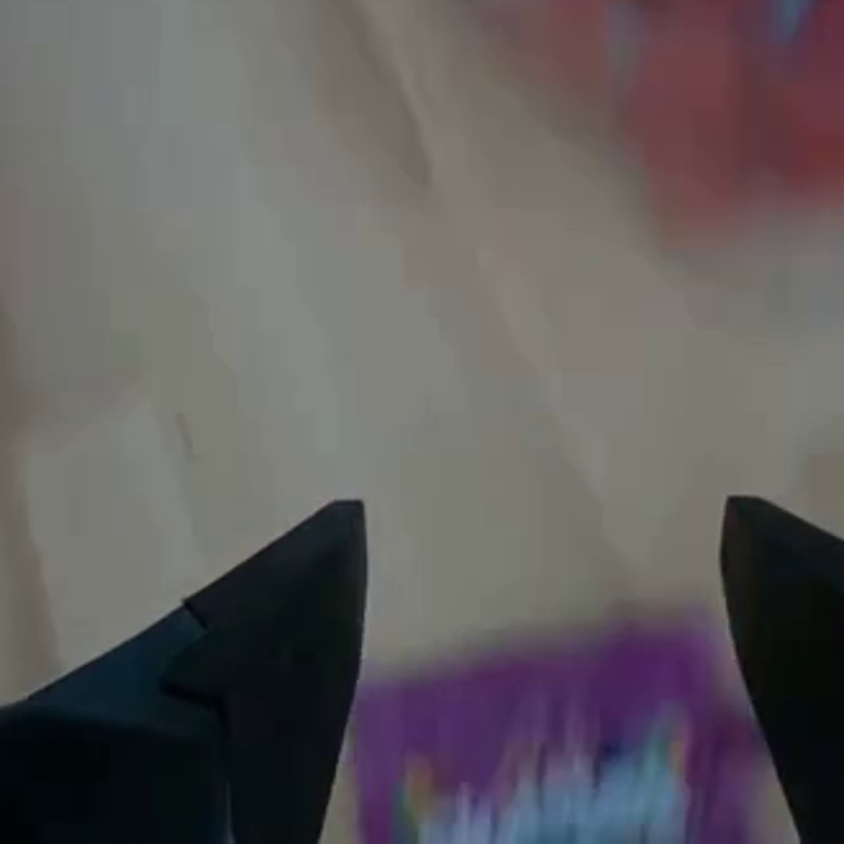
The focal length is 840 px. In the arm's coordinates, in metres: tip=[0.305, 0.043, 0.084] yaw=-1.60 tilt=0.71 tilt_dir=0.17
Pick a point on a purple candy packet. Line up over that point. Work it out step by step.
Purple candy packet: pixel (578, 740)
Where the gripper would land: (555, 594)
Gap right in the image ≈ 0.004 m
Gap up in the image ≈ -0.032 m
Image right, in the arm's axes = (cos(yaw), sin(yaw)) = (cos(-1.60), sin(-1.60)) = (-0.029, -1.000)
Image up, in the arm's axes = (-sin(yaw), cos(yaw)) = (1.000, -0.029)
Move = gap right · image right + gap up · image up = 0.004 · (-0.029, -1.000) + (-0.032) · (1.000, -0.029) = (-0.032, -0.003) m
Target = tip + move = (0.305, 0.043) + (-0.032, -0.003) = (0.273, 0.040) m
Distance to move = √((-0.032)² + (-0.003)²) = 0.032 m
Lined up before moving (within 0.02 m)? 0.032 ≥ 0.02, so no
